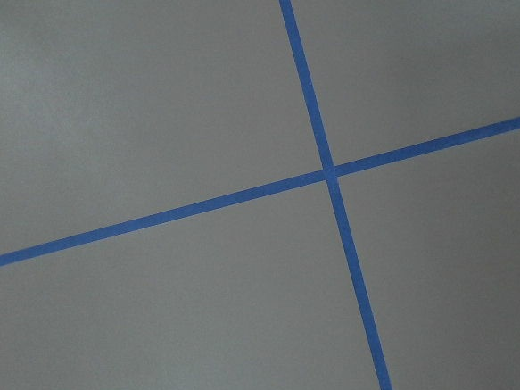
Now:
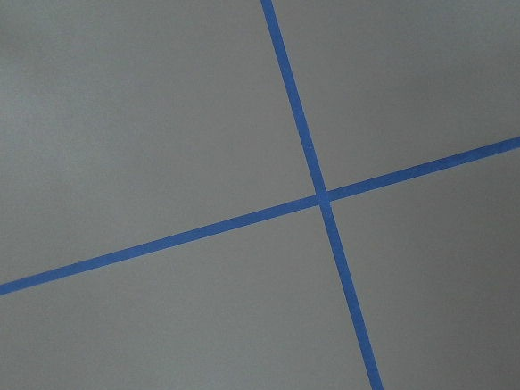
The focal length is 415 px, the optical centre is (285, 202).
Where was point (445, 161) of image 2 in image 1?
[457, 138]
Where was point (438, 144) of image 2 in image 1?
[450, 119]
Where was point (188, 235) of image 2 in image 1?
[190, 208]
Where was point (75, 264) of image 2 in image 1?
[72, 236]
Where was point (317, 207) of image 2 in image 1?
[324, 182]
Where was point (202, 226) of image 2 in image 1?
[204, 199]
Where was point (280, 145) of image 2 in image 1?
[287, 117]
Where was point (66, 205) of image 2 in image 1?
[63, 175]
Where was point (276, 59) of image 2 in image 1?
[284, 27]
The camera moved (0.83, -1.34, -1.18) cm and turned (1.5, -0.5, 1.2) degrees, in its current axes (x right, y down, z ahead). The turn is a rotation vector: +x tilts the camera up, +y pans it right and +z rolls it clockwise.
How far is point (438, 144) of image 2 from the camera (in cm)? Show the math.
Same point in image 1: (450, 119)
Lens distortion: small
Corrected for the turn = (450, 119) rotated by (-1.5, 0.5, -1.2) degrees = (452, 127)
Shift in y = 127 - 144 = -17 px
Pixels from centre = 127 - 202 = -75 px
Depth = (focal length * move down - pixels from centre * move ahead) / shift = (415 * (-1.34) - (-75) * (-1.18)) / (-17) = (-556.1 - 88.5) / (-17) = -644.6 / (-17) = 37.9 cm
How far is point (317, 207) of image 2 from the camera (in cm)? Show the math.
Same point in image 1: (324, 182)
Lens distortion: small
Corrected for the turn = (324, 182) rotated by (-1.5, 0.5, -1.2) degrees = (327, 192)
Shift in y = 192 - 207 = -15 px
Pixels from centre = 192 - 202 = -10 px
Depth = (focal length * move down - pixels from centre * move ahead) / shift = (415 * (-1.34) - (-10) * (-1.18)) / (-15) = (-556.1 - 11.8) / (-15) = -567.9 / (-15) = 37.9 cm
